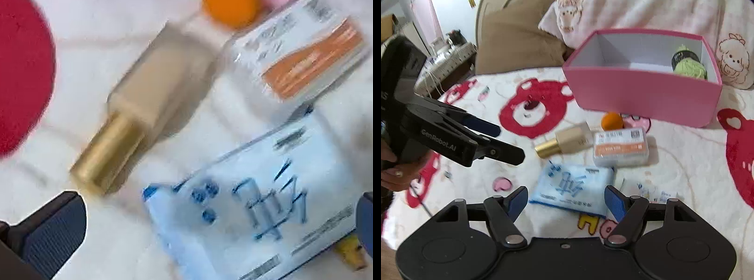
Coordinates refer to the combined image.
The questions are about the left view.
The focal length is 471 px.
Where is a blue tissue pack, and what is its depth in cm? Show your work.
Position in the image: (254, 207)
Endpoints: (230, 152), (292, 273)
Size in pixels = sqrt((292 - 230)**2 + (273 - 152)**2) = 136 px
Actual size ~ 7.7 cm
Depth = focal length * actual size / size in pixels = 471 * 7.7 / 136 = 26.7 cm
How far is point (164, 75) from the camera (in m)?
0.268
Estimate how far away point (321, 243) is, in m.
0.251
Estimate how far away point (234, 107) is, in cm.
29.5
